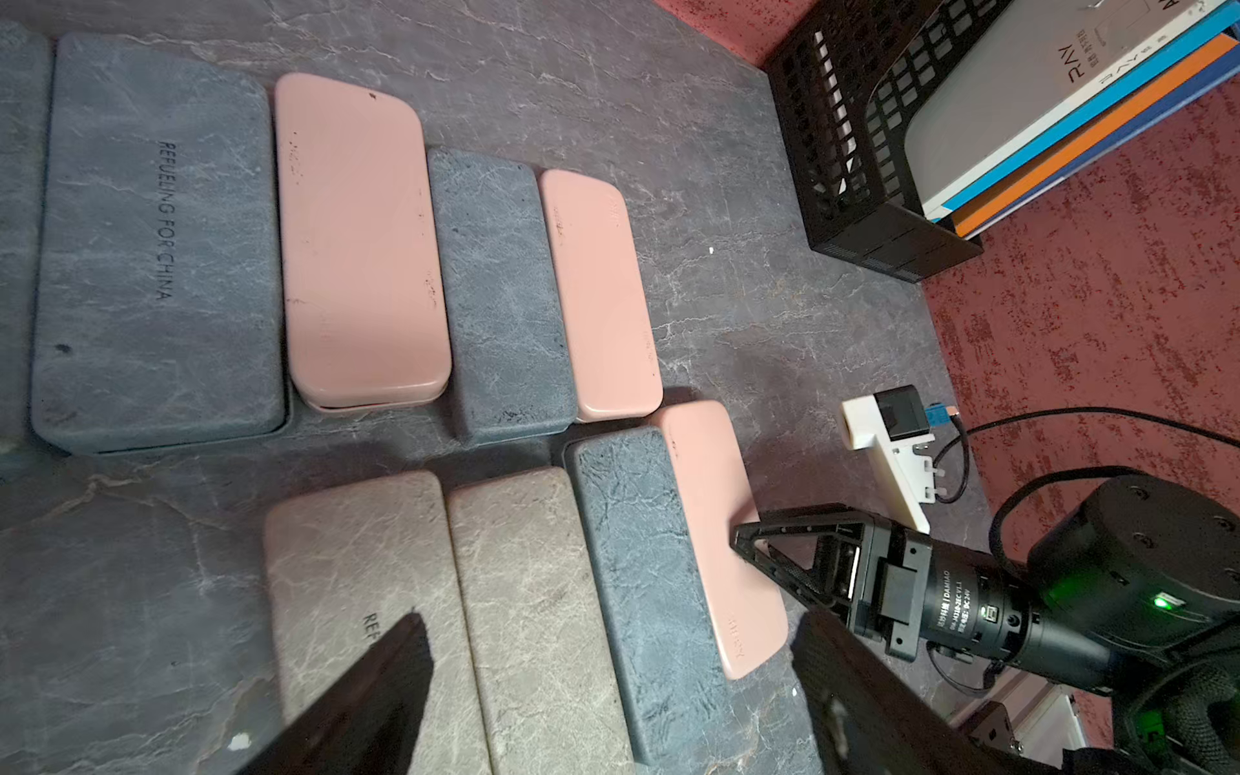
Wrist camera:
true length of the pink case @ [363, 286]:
167 millimeters
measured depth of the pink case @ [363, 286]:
210 millimeters
